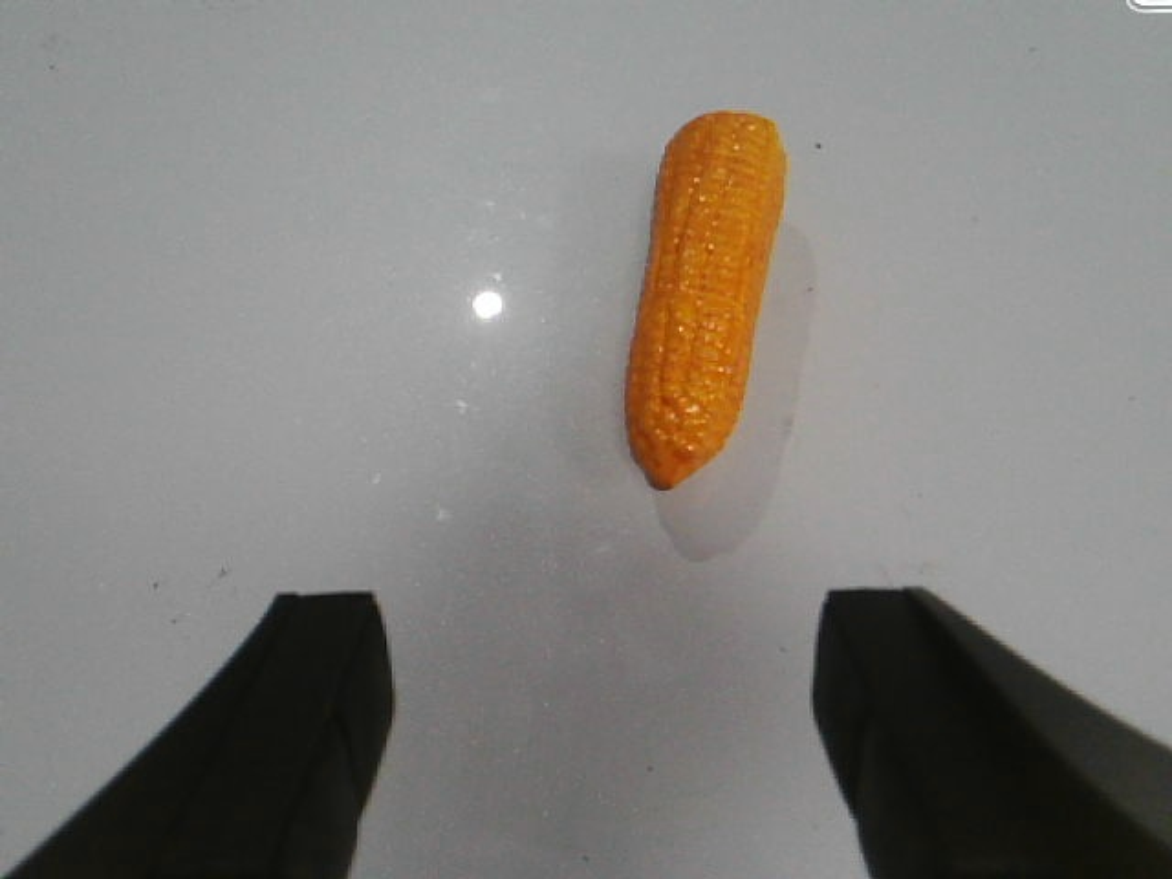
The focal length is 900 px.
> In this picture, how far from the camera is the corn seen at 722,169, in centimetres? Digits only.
30
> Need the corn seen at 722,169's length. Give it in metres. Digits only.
0.13
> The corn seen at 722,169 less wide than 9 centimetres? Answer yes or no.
yes
